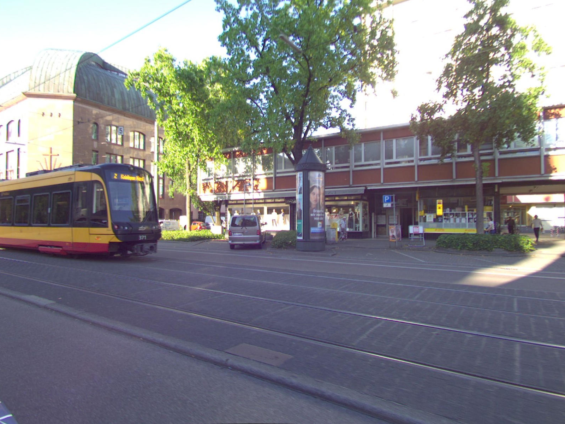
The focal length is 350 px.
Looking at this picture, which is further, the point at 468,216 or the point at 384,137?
the point at 468,216

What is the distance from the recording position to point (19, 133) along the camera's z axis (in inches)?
1639

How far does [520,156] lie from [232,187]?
21316 mm

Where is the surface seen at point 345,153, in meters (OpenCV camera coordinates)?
(4.74, -4.32, 27.36)

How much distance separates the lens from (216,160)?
29.0 meters

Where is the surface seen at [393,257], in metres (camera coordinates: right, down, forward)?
(5.01, 2.03, 16.44)

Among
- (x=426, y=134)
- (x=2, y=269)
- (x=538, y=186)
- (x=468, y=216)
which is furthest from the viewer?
(x=468, y=216)

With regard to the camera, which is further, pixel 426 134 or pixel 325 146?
pixel 325 146

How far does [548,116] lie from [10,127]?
5511 centimetres

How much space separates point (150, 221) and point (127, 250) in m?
1.18

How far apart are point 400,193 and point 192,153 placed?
1776 cm

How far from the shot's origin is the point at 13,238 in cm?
1469

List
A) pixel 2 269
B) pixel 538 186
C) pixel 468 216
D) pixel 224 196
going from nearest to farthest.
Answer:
pixel 2 269 → pixel 538 186 → pixel 468 216 → pixel 224 196

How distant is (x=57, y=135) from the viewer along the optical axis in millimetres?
40147

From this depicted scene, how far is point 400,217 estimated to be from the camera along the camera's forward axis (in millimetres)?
30839

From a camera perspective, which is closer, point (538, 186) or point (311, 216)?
point (311, 216)

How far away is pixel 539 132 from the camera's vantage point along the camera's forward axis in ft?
60.0

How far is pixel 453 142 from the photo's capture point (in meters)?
20.1

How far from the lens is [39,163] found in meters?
39.6

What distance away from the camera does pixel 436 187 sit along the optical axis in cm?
2582

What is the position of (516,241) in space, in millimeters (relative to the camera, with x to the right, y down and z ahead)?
(10812, 1306, 17234)

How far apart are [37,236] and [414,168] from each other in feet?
72.9

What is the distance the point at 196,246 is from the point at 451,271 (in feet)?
52.3
